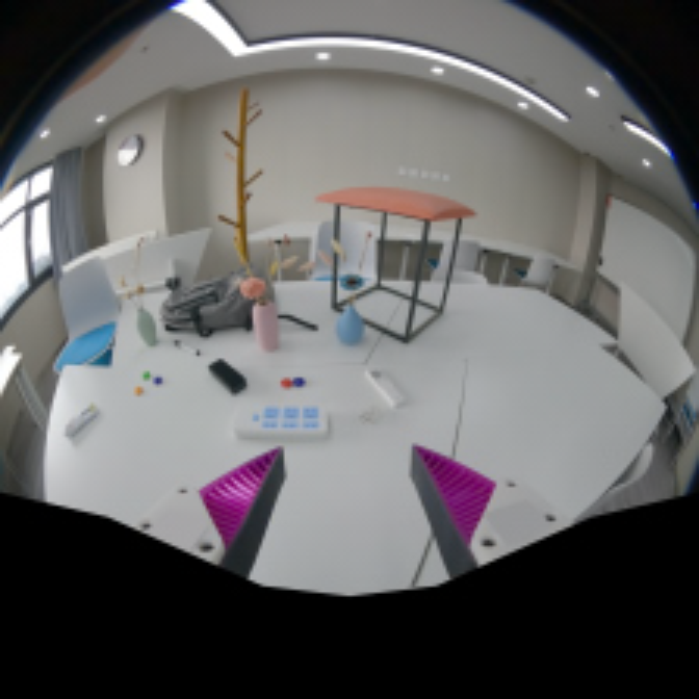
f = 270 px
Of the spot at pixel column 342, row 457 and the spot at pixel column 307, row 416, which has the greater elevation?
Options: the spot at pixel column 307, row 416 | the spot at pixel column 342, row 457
the spot at pixel column 307, row 416
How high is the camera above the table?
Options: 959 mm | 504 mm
504 mm
